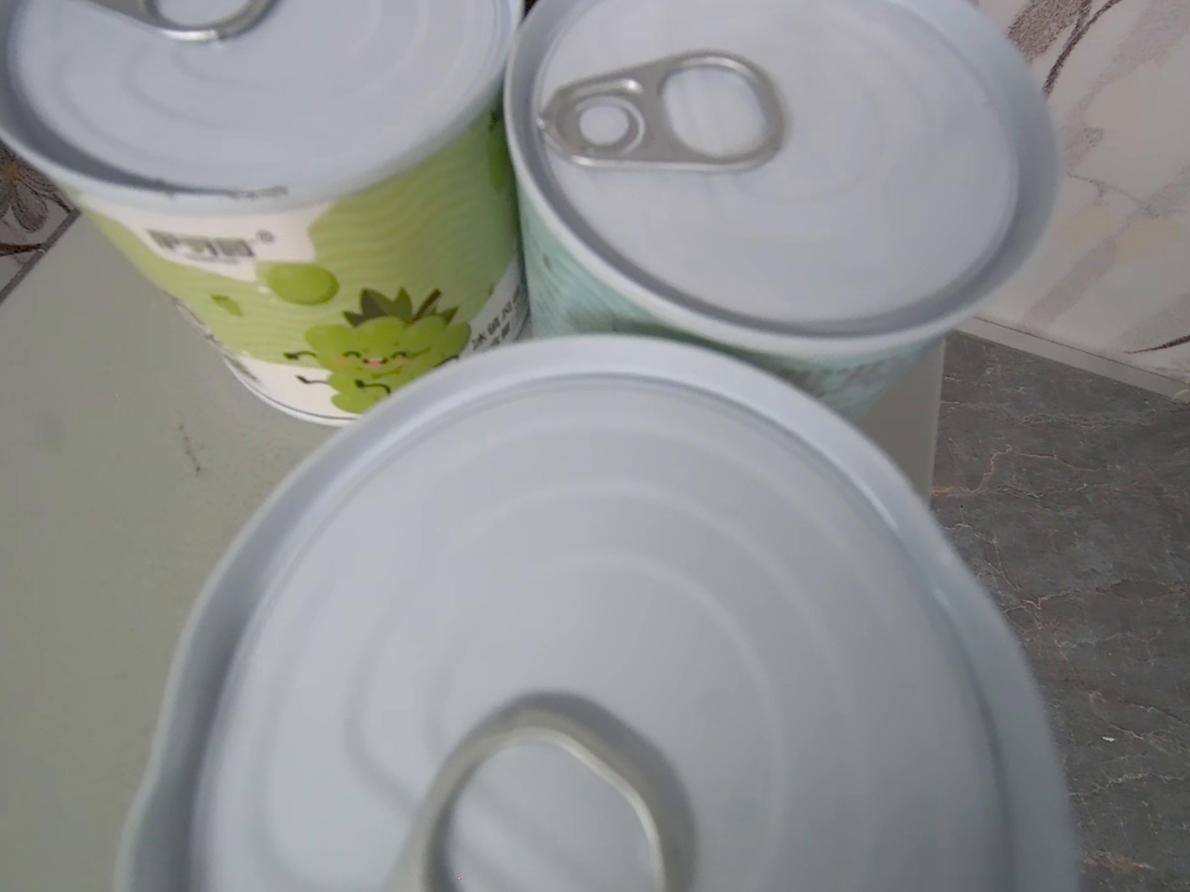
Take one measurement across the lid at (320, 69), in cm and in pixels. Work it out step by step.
Real size ≈ 6.5 cm
Opposite edges: (9, 69), (500, 69)
Size in pixels = 500 - 9 = 491 px
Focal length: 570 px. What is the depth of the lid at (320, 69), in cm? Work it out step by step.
Distance from the camera = focal length * real size / size in pixels = 570 * 6.5 / 491 = 7.5 cm
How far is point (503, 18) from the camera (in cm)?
8.3
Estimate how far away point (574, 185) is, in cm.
7.4
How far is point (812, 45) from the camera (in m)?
0.085
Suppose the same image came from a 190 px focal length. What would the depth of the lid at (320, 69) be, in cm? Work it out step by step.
Distance from the camera = focal length * real size / size in pixels = 190 * 6.5 / 491 = 2.5 cm
